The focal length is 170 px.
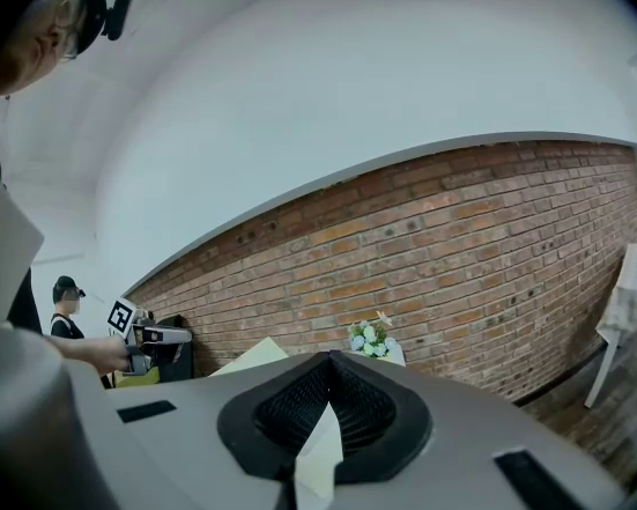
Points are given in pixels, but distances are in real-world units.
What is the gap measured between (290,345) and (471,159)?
1.137 metres

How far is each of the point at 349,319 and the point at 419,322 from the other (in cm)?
28.8

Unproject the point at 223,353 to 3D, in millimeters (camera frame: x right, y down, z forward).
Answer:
(-609, 610, 943)

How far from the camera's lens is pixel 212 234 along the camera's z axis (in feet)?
2.424

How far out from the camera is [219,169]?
646 mm

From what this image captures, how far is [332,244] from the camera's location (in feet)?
2.273

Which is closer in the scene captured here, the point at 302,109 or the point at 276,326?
the point at 302,109

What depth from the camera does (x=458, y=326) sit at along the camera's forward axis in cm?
56.2

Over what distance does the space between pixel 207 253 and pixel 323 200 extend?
27.59 inches

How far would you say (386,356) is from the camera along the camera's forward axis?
48.5 centimetres

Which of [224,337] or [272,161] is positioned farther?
[224,337]

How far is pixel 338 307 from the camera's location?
70.5 cm

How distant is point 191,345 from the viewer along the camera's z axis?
88.1 centimetres

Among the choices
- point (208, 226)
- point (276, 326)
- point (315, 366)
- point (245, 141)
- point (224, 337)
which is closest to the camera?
point (315, 366)

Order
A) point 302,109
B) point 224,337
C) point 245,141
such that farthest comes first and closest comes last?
1. point 224,337
2. point 245,141
3. point 302,109

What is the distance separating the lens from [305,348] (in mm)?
766

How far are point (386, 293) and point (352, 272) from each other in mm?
161

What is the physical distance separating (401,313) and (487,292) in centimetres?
37.6

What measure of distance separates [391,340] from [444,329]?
312 mm

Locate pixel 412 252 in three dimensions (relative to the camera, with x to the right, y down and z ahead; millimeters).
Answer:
(351, -12, 606)

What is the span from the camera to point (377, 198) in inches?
24.71

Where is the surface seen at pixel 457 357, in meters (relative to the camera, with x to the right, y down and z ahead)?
(0.610, 0.449, 0.564)

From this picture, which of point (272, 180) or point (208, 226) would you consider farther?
point (208, 226)
